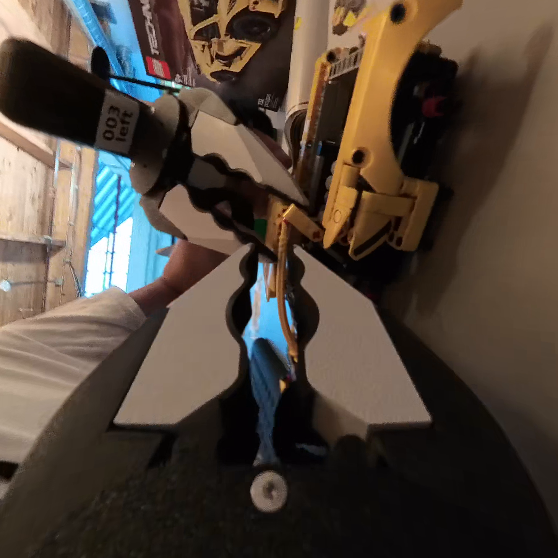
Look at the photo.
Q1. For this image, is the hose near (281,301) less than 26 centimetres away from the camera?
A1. Yes

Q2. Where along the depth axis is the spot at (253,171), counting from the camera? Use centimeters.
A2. Somewhere near 16.3 centimetres.

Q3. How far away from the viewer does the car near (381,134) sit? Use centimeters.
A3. The camera is 12.2 centimetres from the car near (381,134).

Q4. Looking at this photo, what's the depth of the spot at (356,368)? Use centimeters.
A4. It's about 7.5 centimetres away.

